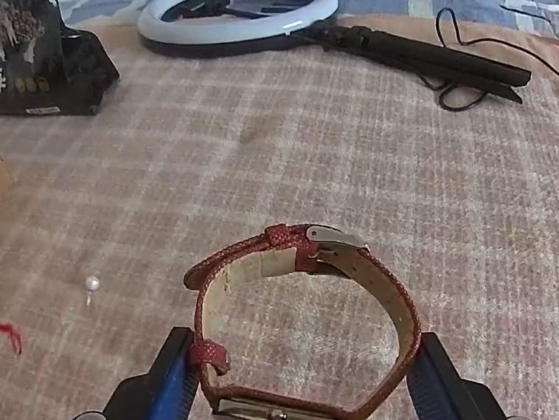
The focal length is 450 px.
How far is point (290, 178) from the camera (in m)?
0.333
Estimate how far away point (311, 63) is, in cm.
44.1
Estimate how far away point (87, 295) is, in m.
0.272
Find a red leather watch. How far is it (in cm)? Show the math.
Location: (285, 250)
Endpoints: (200, 384), (402, 286)
Span in the image = sqrt((402 - 200)**2 + (384 - 286)**2) = 225 px
Real span ~ 5.7 cm
Depth = focal length * real span / span in the image = 450 * 5.7 / 225 = 11.4 cm
